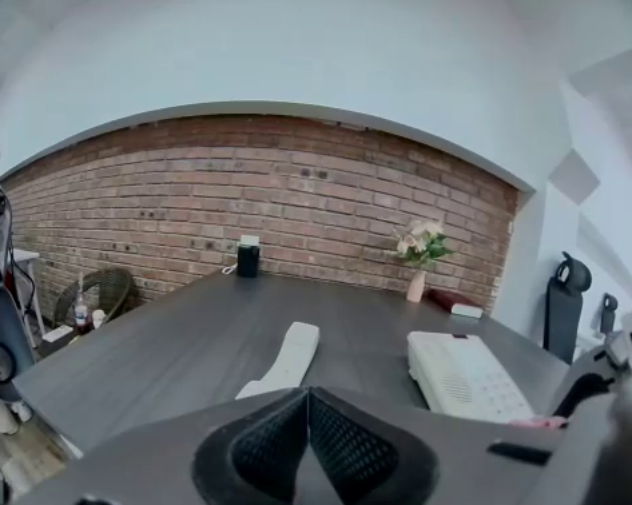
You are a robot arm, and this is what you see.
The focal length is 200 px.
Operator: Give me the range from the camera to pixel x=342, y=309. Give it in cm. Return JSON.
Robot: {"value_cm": 55.7}
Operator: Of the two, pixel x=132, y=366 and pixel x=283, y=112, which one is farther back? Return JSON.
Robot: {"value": "pixel x=283, y=112"}
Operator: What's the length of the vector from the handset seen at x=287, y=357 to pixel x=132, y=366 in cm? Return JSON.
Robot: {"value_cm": 22.3}
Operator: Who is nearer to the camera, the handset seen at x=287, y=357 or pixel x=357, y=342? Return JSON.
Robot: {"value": "handset seen at x=287, y=357"}
